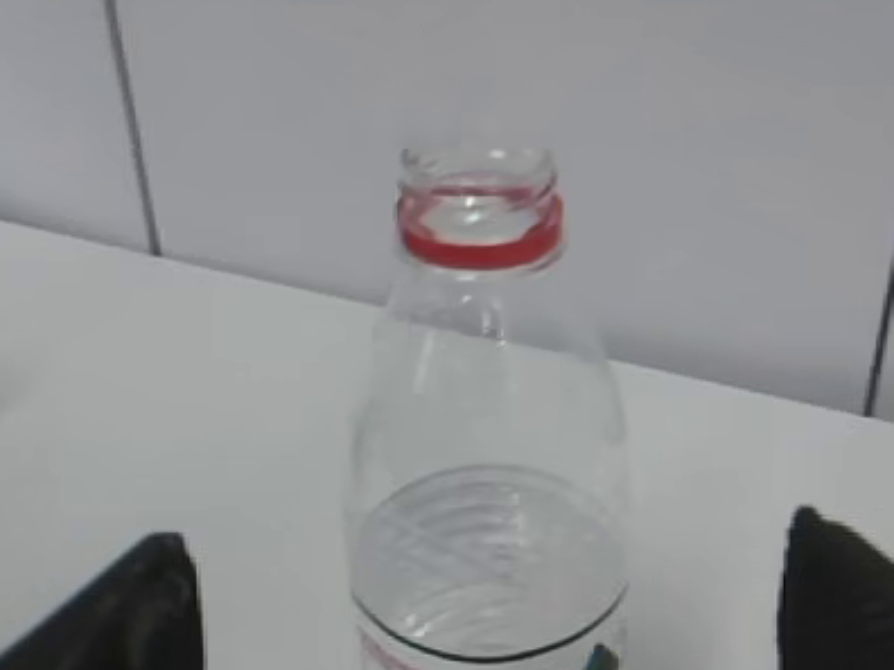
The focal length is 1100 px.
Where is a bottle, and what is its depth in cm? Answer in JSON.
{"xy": [488, 447], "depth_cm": 21.6}
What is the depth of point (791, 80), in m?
0.463
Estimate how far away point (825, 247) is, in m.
0.492
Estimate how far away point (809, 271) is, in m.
0.501
